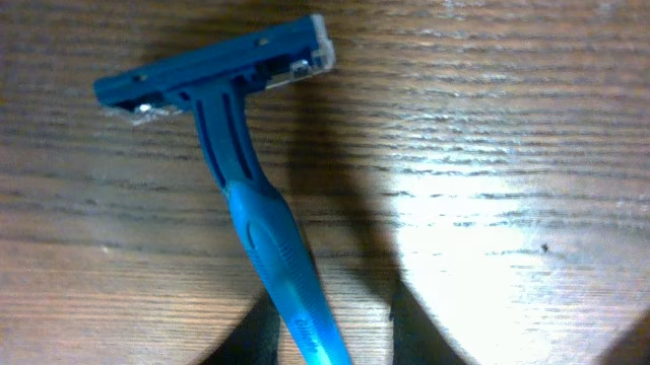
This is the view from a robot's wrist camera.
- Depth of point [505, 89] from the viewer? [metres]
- About 0.070 metres
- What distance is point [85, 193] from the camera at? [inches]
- About 3.2 inches
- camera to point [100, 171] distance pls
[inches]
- About 3.1 inches
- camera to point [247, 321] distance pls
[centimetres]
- About 7.1 centimetres
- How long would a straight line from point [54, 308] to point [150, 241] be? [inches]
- About 1.7 inches
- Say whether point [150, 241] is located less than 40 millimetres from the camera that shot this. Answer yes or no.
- No
